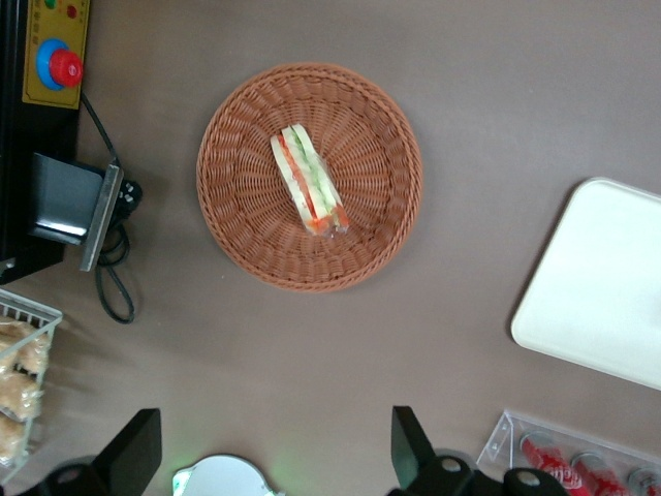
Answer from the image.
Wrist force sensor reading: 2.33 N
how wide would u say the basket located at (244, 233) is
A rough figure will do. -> Looks like 290 millimetres.
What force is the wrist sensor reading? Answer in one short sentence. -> The wrist force sensor reads 2.33 N.
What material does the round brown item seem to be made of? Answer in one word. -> Wicker
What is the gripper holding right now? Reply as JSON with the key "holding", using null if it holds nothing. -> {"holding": null}
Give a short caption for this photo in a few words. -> Wrapped sandwich in a round basket
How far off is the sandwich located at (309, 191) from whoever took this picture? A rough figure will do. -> Maybe 469 millimetres.
